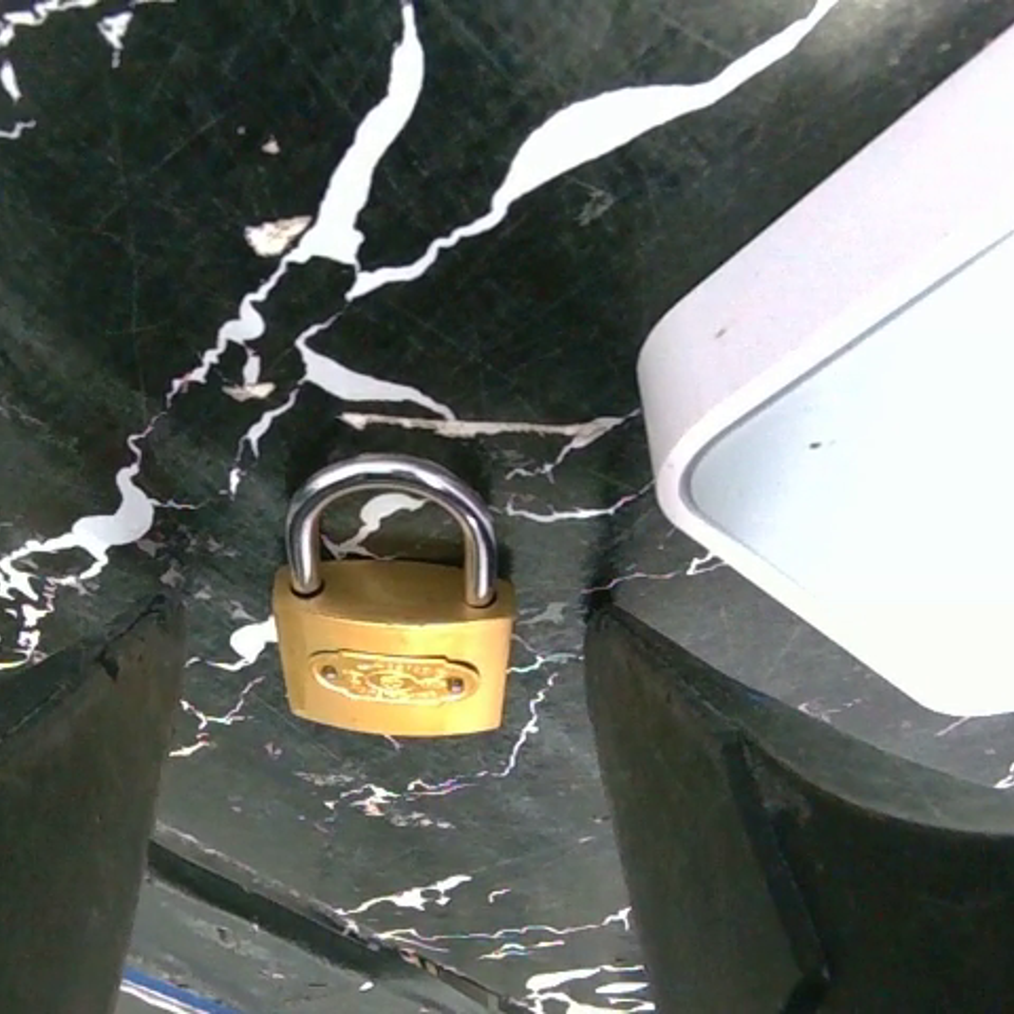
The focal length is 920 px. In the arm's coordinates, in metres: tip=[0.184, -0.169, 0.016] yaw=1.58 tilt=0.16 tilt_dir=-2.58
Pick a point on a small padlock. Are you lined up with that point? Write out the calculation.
Small padlock: pixel (396, 645)
Going straight down, the gripper lands at: (379, 624)
Offset right in the image ≈ 0.003 m
Offset up in the image ≈ 0.005 m, after correcting for the viewing angle (in raw pixels, the point is below the landing spot)
Image right, in the arm's axes = (cos(yaw), sin(yaw)) = (cos(1.58), sin(1.58)) = (-0.009, 1.000)
Image up, in the arm's axes = (-sin(yaw), cos(yaw)) = (-1.000, -0.009)
Move = offset right × image right + offset up × image up = 0.003 × (-0.009, 1.000) + 0.005 × (-1.000, -0.009) = (-0.005, 0.003) m
Target = tip + move = (0.184, -0.169) + (-0.005, 0.003) = (0.179, -0.166) m
Distance to move = √((-0.005)² + 0.003²) = 0.006 m
Lined up (within 0.02 m)? 0.006 < 0.02, so yes
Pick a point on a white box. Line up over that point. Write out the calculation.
White box: pixel (972, 360)
Going straight down, the gripper lands at: (379, 624)
Offset right in the image ≈ 0.058 m
Offset up in the image ≈ 0.068 m
Image right, in the arm's axes = (cos(yaw), sin(yaw)) = (cos(1.58), sin(1.58)) = (-0.009, 1.000)
Image up, in the arm's axes = (-sin(yaw), cos(yaw)) = (-1.000, -0.009)
Move = offset right × image right + offset up × image up = 0.058 × (-0.009, 1.000) + 0.068 × (-1.000, -0.009) = (-0.069, 0.057) m
Target = tip + move = (0.184, -0.169) + (-0.069, 0.057) = (0.115, -0.112) m
Distance to move = √((-0.069)² + 0.057²) = 0.089 m
Lined up before moving (within 0.02 m)? 0.089 ≥ 0.02, so no
